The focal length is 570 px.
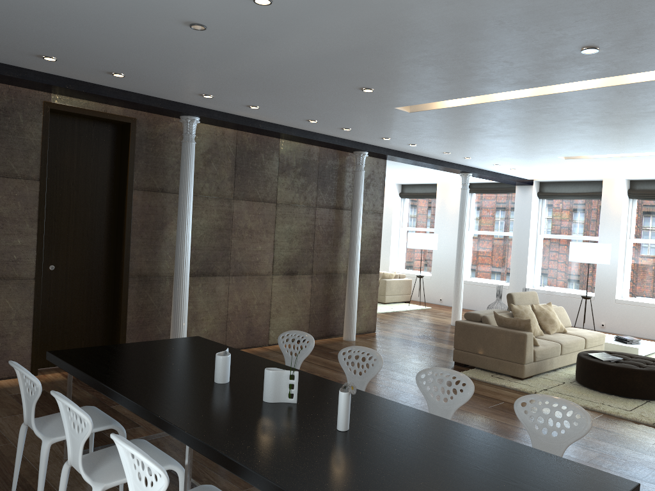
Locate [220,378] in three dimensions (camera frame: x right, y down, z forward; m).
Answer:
(-0.63, 0.79, 3.38)

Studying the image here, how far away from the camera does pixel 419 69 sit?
449 cm

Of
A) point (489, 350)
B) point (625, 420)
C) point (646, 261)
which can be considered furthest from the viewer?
point (646, 261)

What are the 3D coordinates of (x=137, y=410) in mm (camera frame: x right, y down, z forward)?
(-980, 852, 2921)

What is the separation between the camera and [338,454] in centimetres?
242

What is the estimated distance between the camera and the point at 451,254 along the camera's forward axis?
1365 centimetres

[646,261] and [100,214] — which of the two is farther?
[646,261]

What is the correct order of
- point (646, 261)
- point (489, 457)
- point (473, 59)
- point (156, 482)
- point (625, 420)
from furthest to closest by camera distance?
point (646, 261)
point (625, 420)
point (473, 59)
point (489, 457)
point (156, 482)

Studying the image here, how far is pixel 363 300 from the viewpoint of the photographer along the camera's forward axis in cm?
928

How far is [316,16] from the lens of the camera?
11.5ft

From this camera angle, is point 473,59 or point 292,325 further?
point 292,325

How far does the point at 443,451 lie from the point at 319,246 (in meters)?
6.09

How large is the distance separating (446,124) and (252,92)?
2367 mm

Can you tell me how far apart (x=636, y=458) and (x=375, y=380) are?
271 cm

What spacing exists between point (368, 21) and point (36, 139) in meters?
3.87

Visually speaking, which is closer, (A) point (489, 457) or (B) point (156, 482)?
(B) point (156, 482)

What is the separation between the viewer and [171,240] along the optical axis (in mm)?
6812

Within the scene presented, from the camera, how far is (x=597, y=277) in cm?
1122

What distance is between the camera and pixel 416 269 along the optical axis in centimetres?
1480

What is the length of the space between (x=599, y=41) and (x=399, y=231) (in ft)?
38.1

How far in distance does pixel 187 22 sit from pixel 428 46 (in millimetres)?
1643

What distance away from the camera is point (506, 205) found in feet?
42.8

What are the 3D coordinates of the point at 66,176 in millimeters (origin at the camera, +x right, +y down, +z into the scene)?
(-2829, -746, 6156)
